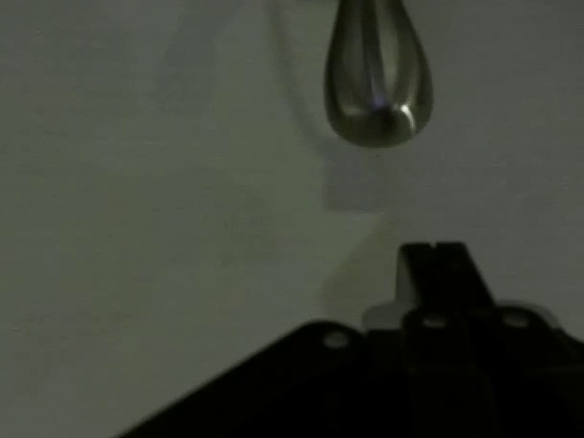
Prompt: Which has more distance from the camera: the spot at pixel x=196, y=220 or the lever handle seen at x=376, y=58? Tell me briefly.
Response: The farther one is the spot at pixel x=196, y=220.

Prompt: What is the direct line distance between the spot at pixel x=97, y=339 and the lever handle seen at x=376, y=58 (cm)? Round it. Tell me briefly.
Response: About 24 cm apart.

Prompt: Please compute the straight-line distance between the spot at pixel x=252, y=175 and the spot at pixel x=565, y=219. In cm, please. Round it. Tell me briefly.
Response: Approximately 15 cm.

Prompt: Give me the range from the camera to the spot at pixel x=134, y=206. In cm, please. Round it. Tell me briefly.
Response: Roughly 35 cm from the viewpoint.

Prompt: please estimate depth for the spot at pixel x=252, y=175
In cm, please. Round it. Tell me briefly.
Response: I'd say 34 cm.

